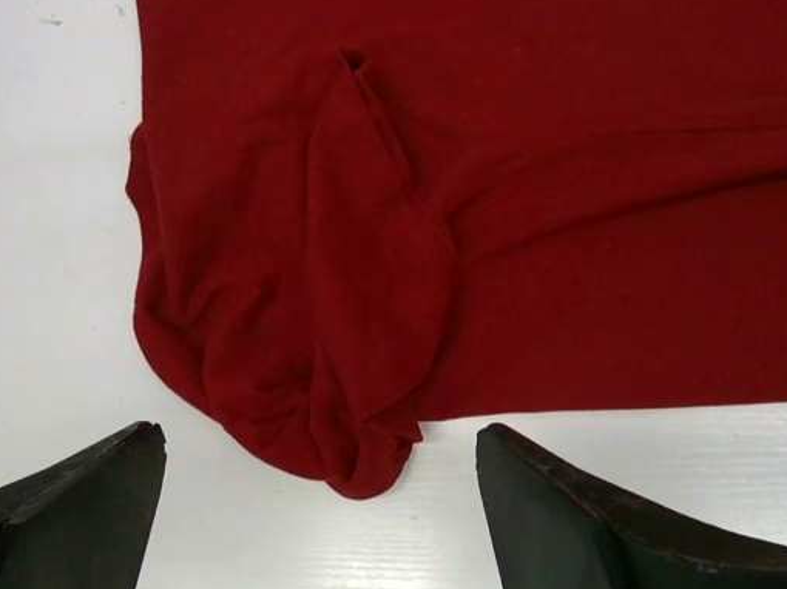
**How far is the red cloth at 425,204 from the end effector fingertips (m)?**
0.203

